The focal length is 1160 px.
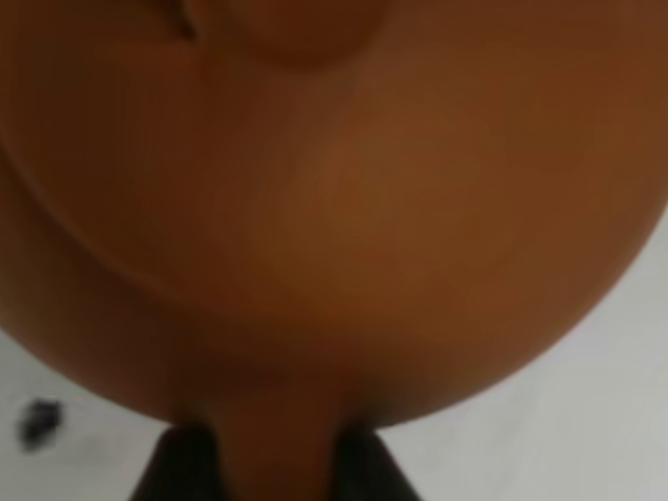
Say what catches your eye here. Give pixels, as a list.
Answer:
- brown teapot (298, 66)

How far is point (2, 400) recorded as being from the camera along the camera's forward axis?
9.79 inches

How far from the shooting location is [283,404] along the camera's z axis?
0.326ft

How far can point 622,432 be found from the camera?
23.6cm

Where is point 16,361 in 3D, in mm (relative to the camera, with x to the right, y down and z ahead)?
(-68, 24, 247)

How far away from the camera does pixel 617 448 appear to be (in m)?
0.236

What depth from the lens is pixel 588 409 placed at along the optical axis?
23.6 centimetres

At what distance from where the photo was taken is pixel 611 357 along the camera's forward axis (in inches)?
9.25

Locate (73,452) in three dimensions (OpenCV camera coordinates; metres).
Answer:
(-0.055, 0.043, 0.247)

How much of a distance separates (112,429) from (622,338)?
0.344ft

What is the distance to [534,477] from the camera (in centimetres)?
23.8

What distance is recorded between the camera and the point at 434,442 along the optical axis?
0.784 feet
